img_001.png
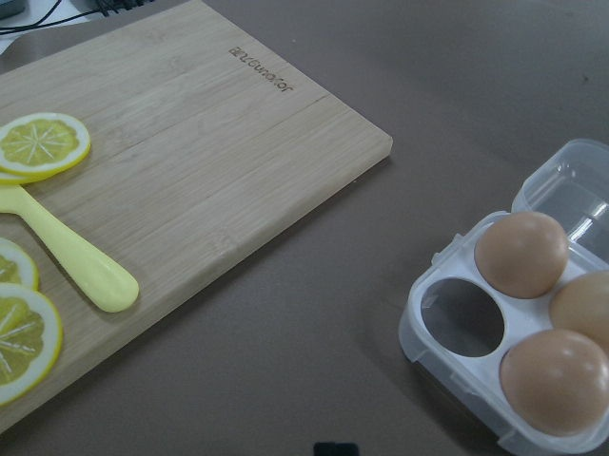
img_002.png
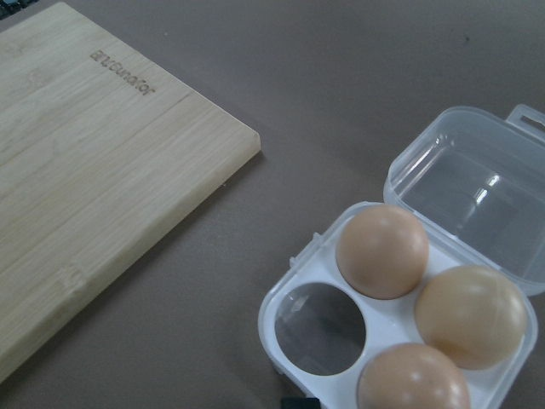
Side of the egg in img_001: right.
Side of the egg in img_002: right.
